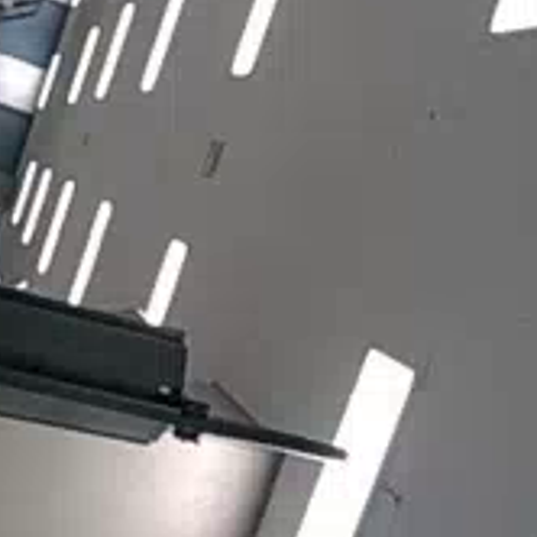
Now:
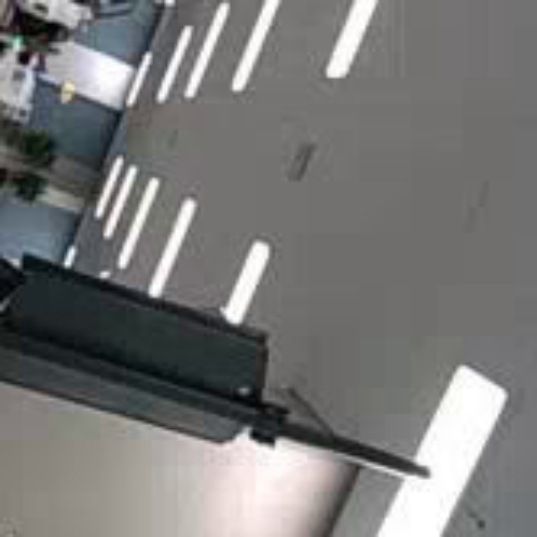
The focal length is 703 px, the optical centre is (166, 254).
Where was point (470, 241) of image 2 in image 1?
[374, 229]
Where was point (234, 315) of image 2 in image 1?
[154, 316]
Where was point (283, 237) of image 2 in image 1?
[199, 236]
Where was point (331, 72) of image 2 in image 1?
[236, 70]
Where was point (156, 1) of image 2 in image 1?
[62, 2]
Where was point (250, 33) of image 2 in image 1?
[156, 33]
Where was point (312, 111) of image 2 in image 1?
[220, 109]
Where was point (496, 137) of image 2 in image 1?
[392, 129]
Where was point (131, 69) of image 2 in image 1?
[39, 72]
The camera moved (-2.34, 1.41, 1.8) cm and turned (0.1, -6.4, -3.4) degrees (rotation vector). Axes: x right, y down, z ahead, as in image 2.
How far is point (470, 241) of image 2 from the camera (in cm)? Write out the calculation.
In image 1: (374, 229)
Lens distortion: small
With the camera's turn undone = (374, 229) rotated by (-0.1, 6.4, 3.4) degrees = (464, 245)
Disparity in x = 464 - 470 = -6 px, too small to triangulate
Depth by eye ≈ 254.6 cm
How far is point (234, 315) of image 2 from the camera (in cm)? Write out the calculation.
In image 1: (154, 316)
Lens distortion: small
With the camera's turn undone = (154, 316) rotated by (-0.1, 6.4, 3.4) degrees = (229, 319)
Disparity in x = 229 - 234 = -5 px, too small to triangulate
Depth by eye ≈ 450.7 cm
